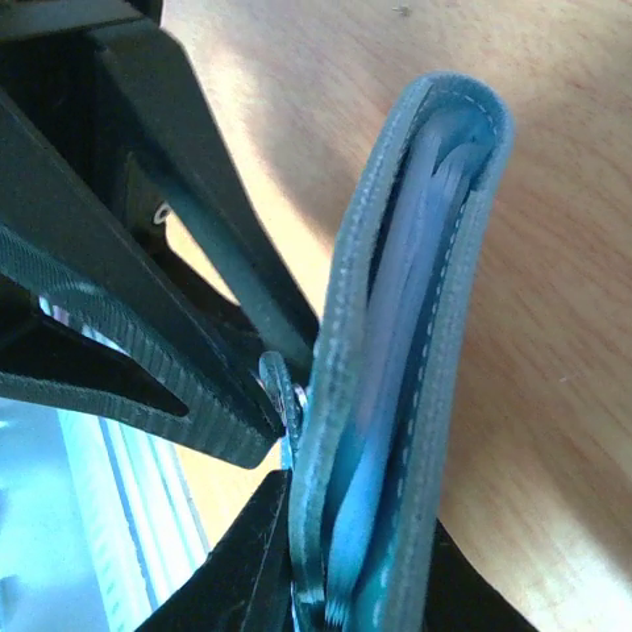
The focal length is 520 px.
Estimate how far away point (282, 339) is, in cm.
10.8
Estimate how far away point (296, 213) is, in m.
0.17
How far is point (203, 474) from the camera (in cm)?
21.6
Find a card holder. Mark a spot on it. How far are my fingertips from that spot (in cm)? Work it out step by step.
Where the fingertips would meet: pixel (334, 495), depth ~ 9.5 cm
Card holder: pixel (385, 599), depth ~ 5.5 cm
Ahead = object depth - fingertip depth = 5.5 - 9.5 = -4.0 cm
Right of the fingertips ~ 0.5 cm
Down from the fingertips ~ -0.3 cm
Distance = sqrt(ahead**2 + right**2 + down**2) = sqrt((-4.0)**2 + 0.5**2 + (-0.3)**2) = 4.0 cm
